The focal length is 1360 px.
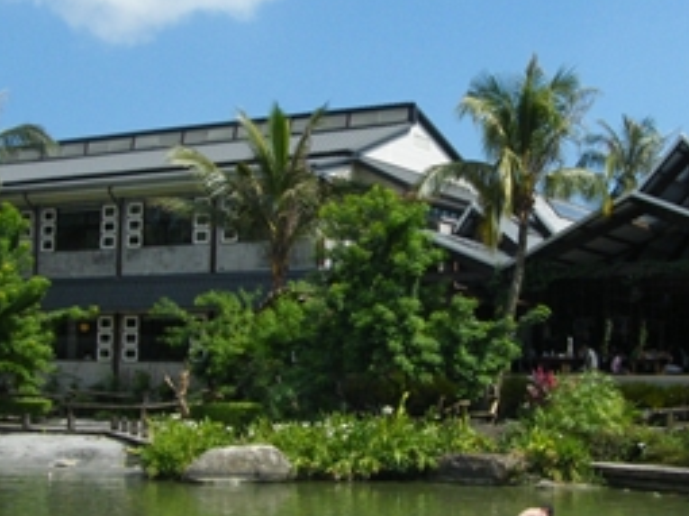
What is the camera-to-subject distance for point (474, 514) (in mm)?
19751

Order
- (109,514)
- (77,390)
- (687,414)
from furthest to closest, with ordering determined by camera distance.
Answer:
1. (77,390)
2. (687,414)
3. (109,514)

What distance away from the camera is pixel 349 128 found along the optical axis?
42.6m

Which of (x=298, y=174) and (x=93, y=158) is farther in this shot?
(x=93, y=158)

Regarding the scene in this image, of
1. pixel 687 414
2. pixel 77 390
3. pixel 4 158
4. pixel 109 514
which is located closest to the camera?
pixel 109 514

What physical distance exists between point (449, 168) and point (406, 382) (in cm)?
511

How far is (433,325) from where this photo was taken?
27067mm

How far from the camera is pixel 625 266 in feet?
95.9

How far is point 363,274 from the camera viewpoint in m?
27.8

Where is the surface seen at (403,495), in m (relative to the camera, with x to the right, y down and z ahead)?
(0.99, 3.83, 22.35)

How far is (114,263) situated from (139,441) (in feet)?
42.0

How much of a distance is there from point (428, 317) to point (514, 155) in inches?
154

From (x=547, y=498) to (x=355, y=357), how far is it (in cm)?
659

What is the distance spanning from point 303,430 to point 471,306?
4367 mm

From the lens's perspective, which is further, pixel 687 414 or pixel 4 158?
pixel 4 158

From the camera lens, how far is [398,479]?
24.7m

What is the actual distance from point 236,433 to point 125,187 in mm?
14014

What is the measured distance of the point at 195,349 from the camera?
33241 millimetres

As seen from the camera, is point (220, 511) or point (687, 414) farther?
point (687, 414)

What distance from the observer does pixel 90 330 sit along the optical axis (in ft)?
138

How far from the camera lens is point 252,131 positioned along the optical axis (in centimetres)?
3172

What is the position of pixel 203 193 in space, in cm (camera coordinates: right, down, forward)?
(-375, -177, 3716)

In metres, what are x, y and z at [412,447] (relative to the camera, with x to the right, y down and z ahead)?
(1.24, 3.38, 24.72)
